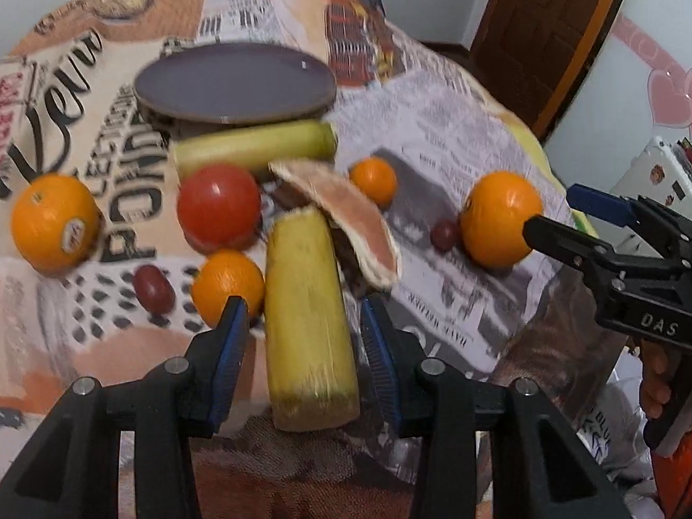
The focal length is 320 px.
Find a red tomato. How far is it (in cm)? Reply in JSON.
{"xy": [219, 200], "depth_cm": 16.4}
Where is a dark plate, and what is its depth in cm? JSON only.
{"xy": [221, 81], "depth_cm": 28.9}
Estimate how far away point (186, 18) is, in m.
0.391
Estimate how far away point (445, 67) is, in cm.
37.9
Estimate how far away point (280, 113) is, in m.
0.237
